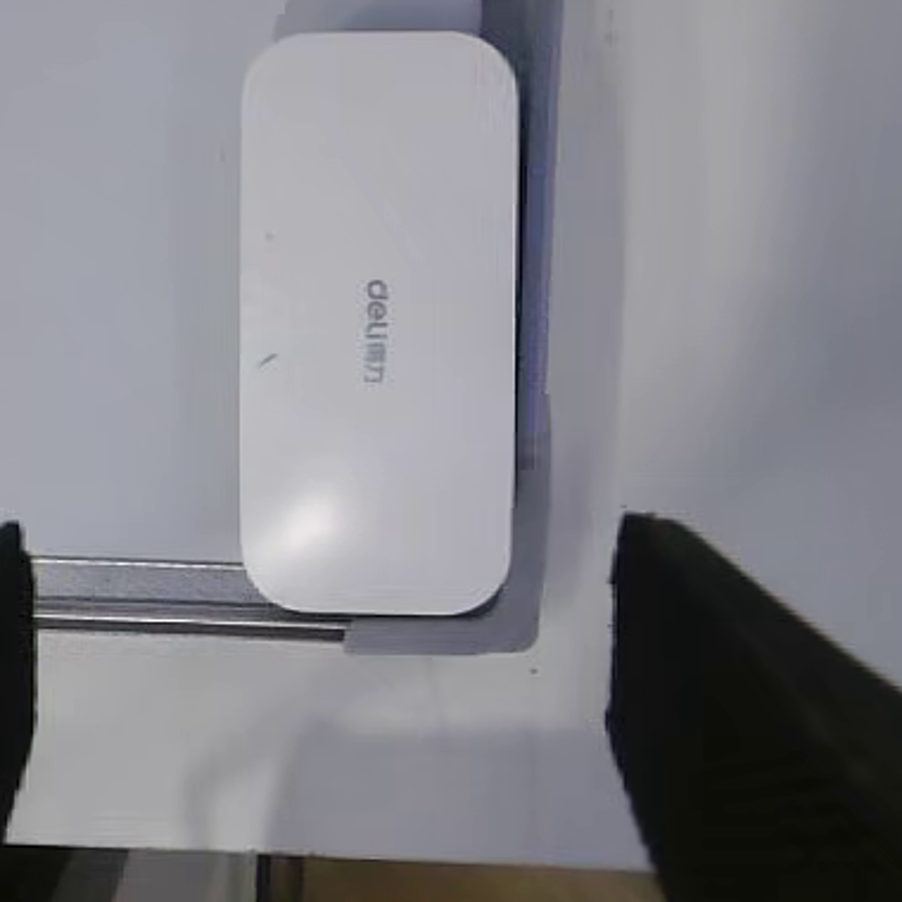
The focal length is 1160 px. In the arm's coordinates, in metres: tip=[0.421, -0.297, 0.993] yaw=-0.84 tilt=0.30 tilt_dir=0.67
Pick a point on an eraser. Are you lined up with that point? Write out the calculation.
Eraser: pixel (380, 324)
Spot straight below the gripper: (294, 387)
Gap right in the picture ≈ 0.019 m
Gap up in the picture ≈ 0.014 m
Picture right, in the arm's axes = (cos(yaw), sin(yaw)) = (cos(-0.84), sin(-0.84)) = (0.667, -0.745)
Picture up, in the arm's axes = (-sin(yaw), cos(yaw)) = (0.745, 0.667)
Move = gap right * picture right + gap up * picture up = 0.019 * (0.667, -0.745) + 0.014 * (0.745, 0.667) = (0.023, -0.005) m
New position = tip + move = (0.421, -0.297) + (0.023, -0.005) = (0.444, -0.302) m
Distance to move = sqrt(0.023^2 + (-0.005)^2) = 0.024 m
Lined up (within 0.02 m)? 0.024 >= 0.02, so no
